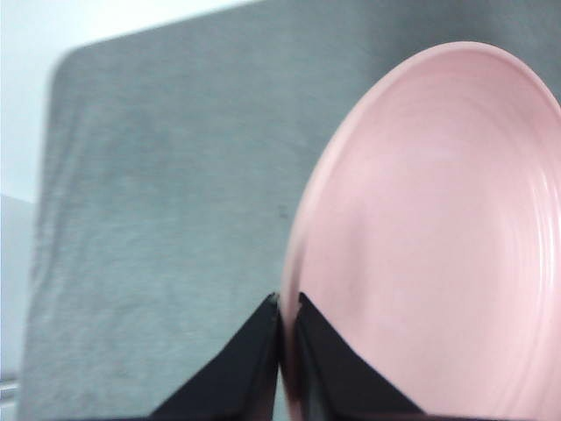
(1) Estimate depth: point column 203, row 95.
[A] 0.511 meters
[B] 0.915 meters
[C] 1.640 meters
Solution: [A] 0.511 meters
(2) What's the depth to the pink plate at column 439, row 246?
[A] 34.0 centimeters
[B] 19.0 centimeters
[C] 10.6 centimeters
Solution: [B] 19.0 centimeters
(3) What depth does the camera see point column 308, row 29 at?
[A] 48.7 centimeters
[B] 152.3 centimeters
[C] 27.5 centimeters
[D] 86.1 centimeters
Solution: [A] 48.7 centimeters
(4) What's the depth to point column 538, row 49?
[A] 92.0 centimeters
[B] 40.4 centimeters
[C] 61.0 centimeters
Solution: [B] 40.4 centimeters
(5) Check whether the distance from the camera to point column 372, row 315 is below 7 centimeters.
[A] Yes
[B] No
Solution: [B] No
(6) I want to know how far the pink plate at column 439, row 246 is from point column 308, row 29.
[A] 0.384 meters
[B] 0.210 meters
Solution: [A] 0.384 meters
